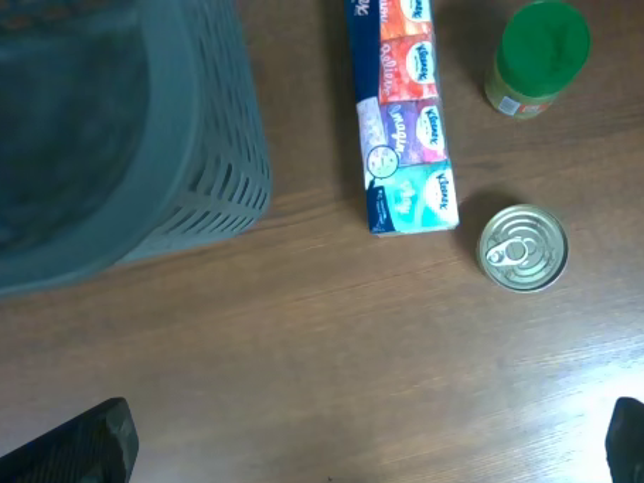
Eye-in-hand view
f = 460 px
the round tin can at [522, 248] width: 0.076 metres
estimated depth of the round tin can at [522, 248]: 0.397 metres
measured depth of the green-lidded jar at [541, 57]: 0.348 metres
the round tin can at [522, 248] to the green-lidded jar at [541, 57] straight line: 0.153 metres
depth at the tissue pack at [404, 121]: 0.378 metres
